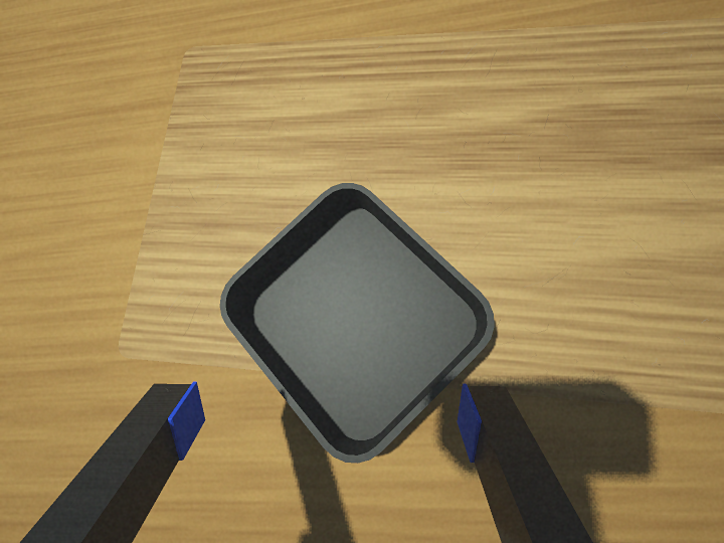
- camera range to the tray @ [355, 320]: 17.4 centimetres.
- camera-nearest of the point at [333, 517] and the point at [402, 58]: The point at [333, 517].
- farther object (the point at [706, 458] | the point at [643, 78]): The point at [643, 78].
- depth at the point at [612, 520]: 14.4 centimetres.
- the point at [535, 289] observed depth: 16.9 centimetres.
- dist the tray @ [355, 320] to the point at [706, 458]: 16.4 centimetres.
